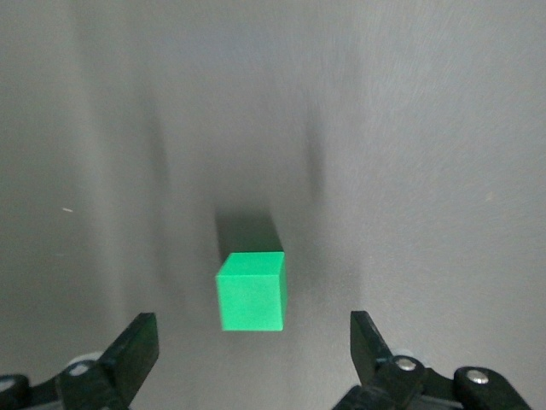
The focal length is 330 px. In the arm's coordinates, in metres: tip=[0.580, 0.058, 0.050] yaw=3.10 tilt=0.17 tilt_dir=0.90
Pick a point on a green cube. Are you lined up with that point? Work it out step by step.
Green cube: at (251, 279)
Where the gripper would land: (259, 318)
Offset right in the image: about -0.005 m
Offset up in the image: about 0.021 m
Image right, in the arm's axes = (cos(yaw), sin(yaw)) = (cos(3.10), sin(3.10)) = (-0.999, 0.042)
Image up, in the arm's axes = (-sin(yaw), cos(yaw)) = (-0.042, -0.999)
Move = offset right * image right + offset up * image up = -0.005 * (-0.999, 0.042) + 0.021 * (-0.042, -0.999) = (0.004, -0.021) m
Target = tip + move = (0.580, 0.058) + (0.004, -0.021) = (0.584, 0.037) m
Length of the move = sqrt(0.004^2 + (-0.021)^2) = 0.021 m
Lined up (within 0.02 m)? 0.021 >= 0.02, so no
